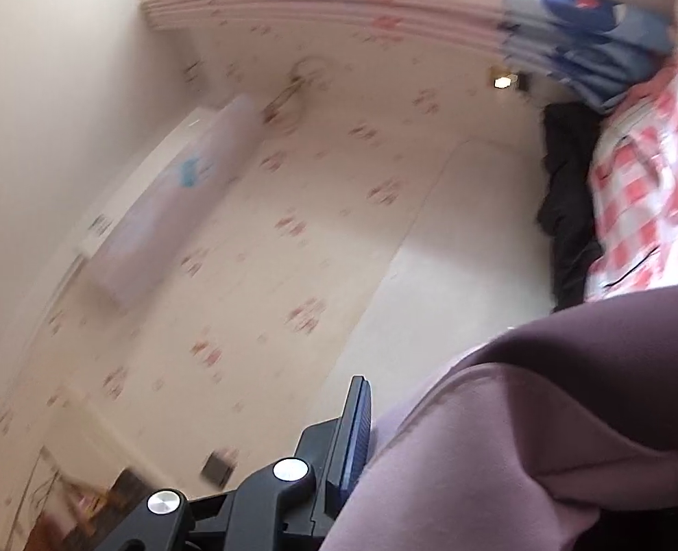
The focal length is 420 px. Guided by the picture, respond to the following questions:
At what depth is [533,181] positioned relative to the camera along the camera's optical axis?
1.411 meters

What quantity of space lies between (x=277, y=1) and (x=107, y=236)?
1002 millimetres

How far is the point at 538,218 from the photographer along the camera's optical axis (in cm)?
117.9

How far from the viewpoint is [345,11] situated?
1.185 metres

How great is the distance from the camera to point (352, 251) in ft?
4.650

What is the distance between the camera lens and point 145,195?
1393mm

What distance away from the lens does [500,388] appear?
0.216 ft

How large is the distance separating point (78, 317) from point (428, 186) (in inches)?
59.84

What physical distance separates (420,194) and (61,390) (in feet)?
5.249

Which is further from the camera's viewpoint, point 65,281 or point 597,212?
point 65,281

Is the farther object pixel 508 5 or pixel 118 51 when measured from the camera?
pixel 118 51

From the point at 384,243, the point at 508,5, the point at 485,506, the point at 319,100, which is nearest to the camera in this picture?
the point at 485,506

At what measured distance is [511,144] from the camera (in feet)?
4.869

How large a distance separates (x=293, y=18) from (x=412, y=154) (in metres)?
0.709

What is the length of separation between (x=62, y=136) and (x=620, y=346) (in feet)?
6.559

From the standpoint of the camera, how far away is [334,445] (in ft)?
0.312

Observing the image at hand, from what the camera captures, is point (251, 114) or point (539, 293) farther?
point (251, 114)

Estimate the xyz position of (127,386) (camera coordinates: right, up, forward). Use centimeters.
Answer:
(-76.7, -38.0, 134.1)

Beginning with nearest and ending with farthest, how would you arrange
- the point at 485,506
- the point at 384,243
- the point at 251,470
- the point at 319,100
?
the point at 485,506
the point at 251,470
the point at 384,243
the point at 319,100

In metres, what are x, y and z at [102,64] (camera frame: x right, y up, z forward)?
(-1.101, 0.926, 1.511)

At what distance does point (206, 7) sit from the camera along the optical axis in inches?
55.74

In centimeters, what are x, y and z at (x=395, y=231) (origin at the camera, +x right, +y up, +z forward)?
(19.1, 14.8, 142.1)

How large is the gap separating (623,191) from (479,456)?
40.15 inches
